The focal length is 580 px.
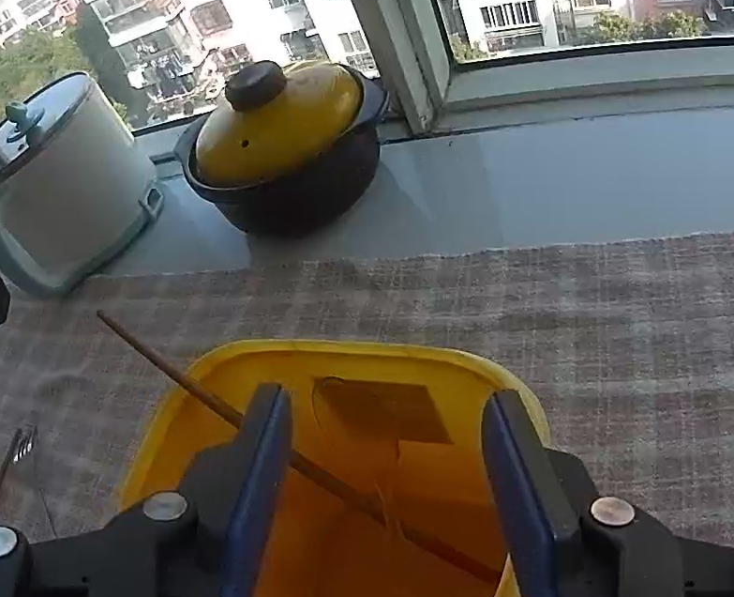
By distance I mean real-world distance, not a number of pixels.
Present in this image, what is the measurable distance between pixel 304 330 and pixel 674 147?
1.053 ft

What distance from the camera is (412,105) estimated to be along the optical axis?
1.596 feet

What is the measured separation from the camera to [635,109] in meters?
0.44

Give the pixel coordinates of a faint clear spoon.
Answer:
[375,441]

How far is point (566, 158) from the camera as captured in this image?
43.3 cm

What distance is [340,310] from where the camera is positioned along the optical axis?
407 millimetres

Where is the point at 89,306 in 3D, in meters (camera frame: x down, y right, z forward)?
(0.012, -0.268, 0.512)

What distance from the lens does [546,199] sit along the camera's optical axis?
41.3 centimetres

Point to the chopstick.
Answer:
[169,361]

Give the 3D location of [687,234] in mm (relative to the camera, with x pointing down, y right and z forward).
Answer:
(-40, 219, 349)

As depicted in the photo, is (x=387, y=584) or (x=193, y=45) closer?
(x=387, y=584)

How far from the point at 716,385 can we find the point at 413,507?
7.16 inches

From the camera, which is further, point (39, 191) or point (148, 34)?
point (148, 34)

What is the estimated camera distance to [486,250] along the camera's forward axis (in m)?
0.40

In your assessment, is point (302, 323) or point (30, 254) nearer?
point (302, 323)

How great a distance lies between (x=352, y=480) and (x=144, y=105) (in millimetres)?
536

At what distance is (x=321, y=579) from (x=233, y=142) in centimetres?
31.3

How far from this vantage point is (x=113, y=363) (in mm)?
454

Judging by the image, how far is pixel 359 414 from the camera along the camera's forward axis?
244mm
